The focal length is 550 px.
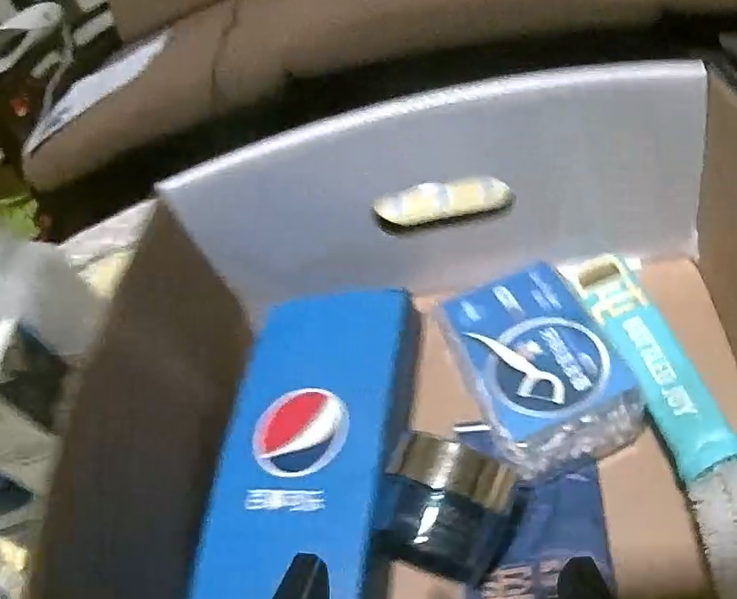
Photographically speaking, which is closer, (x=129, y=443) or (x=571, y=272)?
(x=129, y=443)

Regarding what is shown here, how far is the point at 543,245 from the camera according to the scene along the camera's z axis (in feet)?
0.85

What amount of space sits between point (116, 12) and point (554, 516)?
5.321ft

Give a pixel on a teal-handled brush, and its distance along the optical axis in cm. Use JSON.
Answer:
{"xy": [686, 400], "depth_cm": 17.5}

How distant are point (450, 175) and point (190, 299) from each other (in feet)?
0.43

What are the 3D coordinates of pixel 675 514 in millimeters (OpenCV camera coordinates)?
(117, 78, 173)

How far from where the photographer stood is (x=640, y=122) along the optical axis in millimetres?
207

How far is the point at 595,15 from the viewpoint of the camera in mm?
729

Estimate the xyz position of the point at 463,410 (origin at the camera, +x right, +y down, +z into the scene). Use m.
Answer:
(0.042, 0.049, 0.236)

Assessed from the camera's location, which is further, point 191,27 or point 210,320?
point 191,27

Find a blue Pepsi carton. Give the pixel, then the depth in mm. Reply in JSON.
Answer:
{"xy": [294, 455], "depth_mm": 220}

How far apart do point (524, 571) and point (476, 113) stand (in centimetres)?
18.3

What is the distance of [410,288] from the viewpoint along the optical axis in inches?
11.20

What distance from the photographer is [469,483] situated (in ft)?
0.57

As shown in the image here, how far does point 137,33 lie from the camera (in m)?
1.29

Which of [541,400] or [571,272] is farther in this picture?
[571,272]

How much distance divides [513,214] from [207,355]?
159mm

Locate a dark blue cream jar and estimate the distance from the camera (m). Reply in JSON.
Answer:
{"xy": [445, 499], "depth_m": 0.171}

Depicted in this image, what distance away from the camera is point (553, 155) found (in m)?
0.23

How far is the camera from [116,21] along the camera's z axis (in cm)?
128.3
